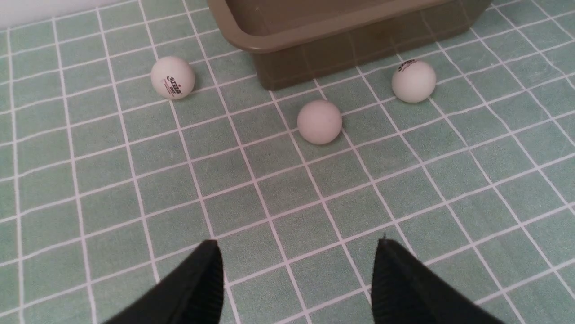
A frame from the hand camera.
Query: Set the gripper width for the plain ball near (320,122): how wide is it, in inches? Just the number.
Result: 1.5
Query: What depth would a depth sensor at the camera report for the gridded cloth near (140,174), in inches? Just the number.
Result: 14.0
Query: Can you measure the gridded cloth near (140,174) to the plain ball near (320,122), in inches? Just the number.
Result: 6.4
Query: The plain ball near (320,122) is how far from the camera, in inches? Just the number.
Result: 13.7
